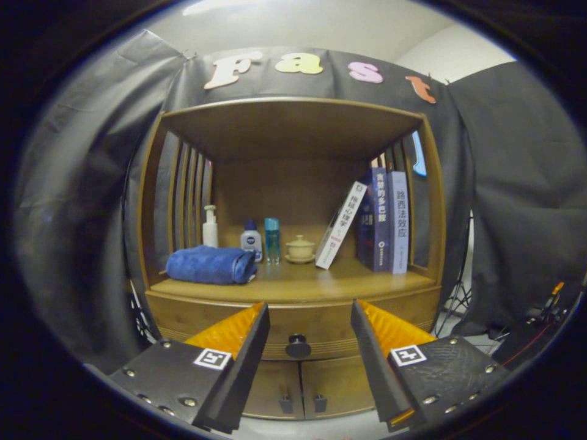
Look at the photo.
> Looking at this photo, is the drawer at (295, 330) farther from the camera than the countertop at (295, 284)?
Nope.
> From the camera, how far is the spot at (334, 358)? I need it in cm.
~24.6 cm.
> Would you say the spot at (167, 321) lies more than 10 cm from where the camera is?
Yep.
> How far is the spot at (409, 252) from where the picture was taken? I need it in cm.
~38.5 cm.
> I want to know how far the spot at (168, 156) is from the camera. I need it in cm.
~66.5 cm.
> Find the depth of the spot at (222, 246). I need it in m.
~0.628 m.
